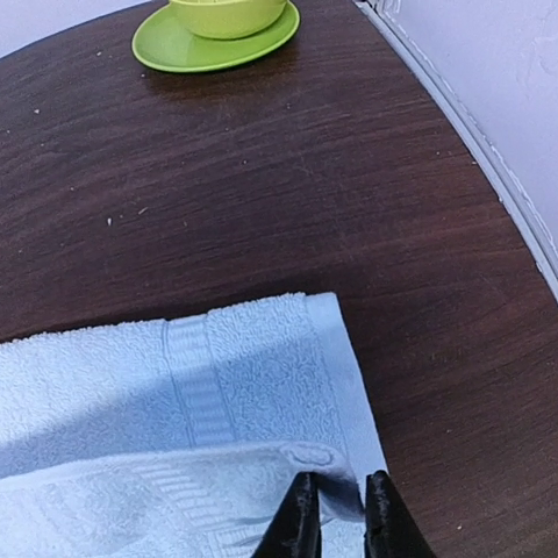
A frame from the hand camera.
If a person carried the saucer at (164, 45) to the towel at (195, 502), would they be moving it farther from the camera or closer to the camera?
Closer
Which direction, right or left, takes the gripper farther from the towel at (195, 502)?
Right
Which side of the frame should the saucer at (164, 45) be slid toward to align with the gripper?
Right
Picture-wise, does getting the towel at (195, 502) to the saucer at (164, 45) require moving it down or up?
Up
